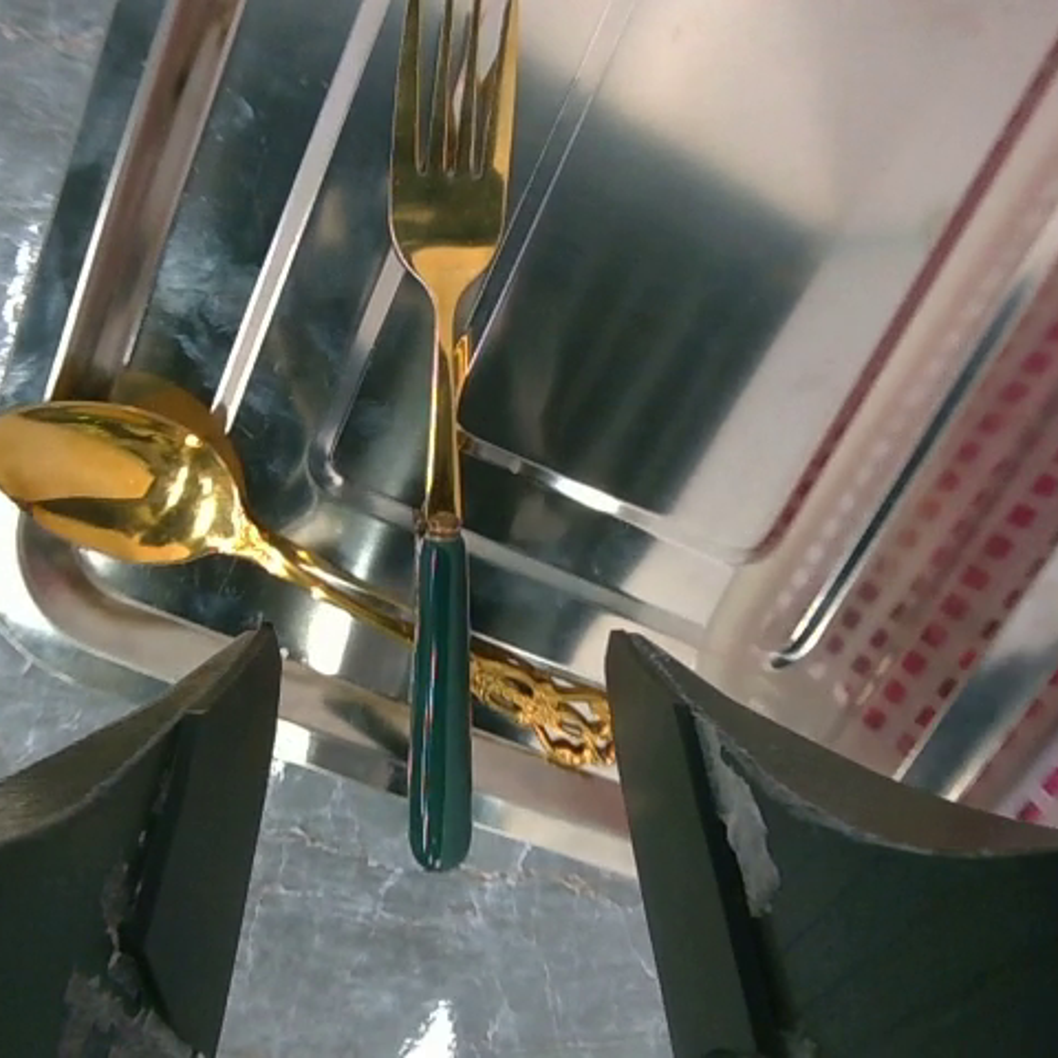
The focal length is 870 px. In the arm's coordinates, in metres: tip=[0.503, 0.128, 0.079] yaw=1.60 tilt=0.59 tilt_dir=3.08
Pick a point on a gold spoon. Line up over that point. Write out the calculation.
Gold spoon: pixel (135, 486)
Going straight down, the gripper lands at: (431, 576)
Error right in the picture ≈ -0.060 m
Error up in the picture ≈ 0.022 m
Picture right, in the arm's axes = (cos(yaw), sin(yaw)) = (cos(1.60), sin(1.60)) = (-0.029, 1.000)
Picture up, in the arm's axes = (-sin(yaw), cos(yaw)) = (-1.000, -0.029)
Move = error right · picture right + error up · picture up = -0.060 · (-0.029, 1.000) + 0.022 · (-1.000, -0.029) = (-0.020, -0.061) m
Goal = tip + move = (0.503, 0.128) + (-0.020, -0.061) = (0.483, 0.067) m
Distance to move = √((-0.020)² + (-0.061)²) = 0.064 m
Lined up before the move (within 0.02 m)? 0.064 ≥ 0.02, so no
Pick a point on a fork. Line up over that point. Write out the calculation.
Fork: pixel (448, 181)
Going straight down, the gripper lands at: (431, 576)
Error right in the picture ≈ 0.004 m
Error up in the picture ≈ 0.081 m
Picture right, in the arm's axes = (cos(yaw), sin(yaw)) = (cos(1.60), sin(1.60)) = (-0.029, 1.000)
Picture up, in the arm's axes = (-sin(yaw), cos(yaw)) = (-1.000, -0.029)
Move = error right · picture right + error up · picture up = 0.004 · (-0.029, 1.000) + 0.081 · (-1.000, -0.029) = (-0.081, 0.002) m
Goal = tip + move = (0.503, 0.128) + (-0.081, 0.002) = (0.422, 0.130) m
Distance to move = √((-0.081)² + 0.002²) = 0.081 m
Lined up before the move (within 0.02 m)? 0.081 ≥ 0.02, so no
